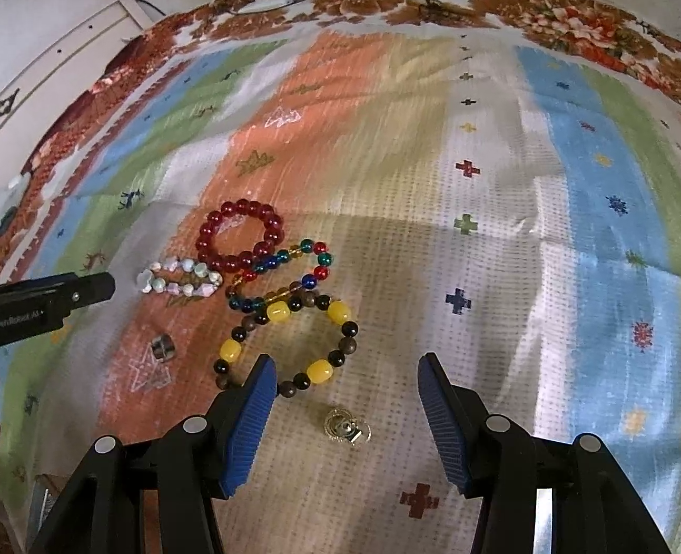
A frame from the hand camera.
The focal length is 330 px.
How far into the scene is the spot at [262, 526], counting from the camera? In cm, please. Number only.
13.6
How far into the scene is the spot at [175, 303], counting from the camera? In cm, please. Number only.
22.0
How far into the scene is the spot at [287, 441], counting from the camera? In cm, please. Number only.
16.1
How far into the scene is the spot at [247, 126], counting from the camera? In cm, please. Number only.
31.7
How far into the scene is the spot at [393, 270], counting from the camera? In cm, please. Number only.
20.2
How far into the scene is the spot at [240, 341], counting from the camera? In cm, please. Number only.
19.3
